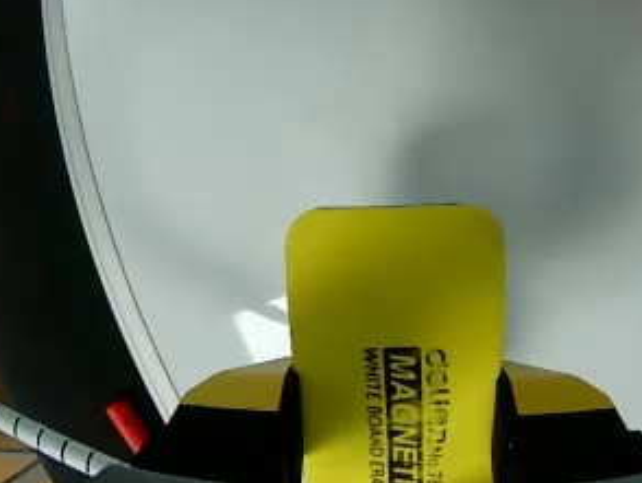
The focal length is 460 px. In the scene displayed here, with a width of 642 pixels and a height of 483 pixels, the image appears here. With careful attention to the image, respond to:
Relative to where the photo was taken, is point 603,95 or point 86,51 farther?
point 86,51

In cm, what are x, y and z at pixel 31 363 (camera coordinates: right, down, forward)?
(-19.5, 8.8, 25.7)

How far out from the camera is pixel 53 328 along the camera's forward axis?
245 millimetres

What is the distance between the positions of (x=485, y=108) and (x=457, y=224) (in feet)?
0.333

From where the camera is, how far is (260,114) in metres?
0.197

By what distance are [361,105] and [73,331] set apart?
0.674 ft

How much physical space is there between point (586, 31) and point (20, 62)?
319 mm

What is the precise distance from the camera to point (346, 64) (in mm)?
187

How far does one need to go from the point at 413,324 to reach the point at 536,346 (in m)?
0.114

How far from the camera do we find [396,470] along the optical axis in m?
0.101

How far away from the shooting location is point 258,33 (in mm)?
194

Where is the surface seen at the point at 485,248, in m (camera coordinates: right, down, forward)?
(0.036, 0.002, 0.096)

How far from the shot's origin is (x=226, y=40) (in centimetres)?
19.7

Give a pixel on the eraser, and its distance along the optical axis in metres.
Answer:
[391,379], 0.101 metres

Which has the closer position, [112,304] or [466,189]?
[466,189]

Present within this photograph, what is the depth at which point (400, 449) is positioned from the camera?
0.100 meters

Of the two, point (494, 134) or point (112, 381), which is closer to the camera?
point (494, 134)

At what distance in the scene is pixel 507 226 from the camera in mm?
180
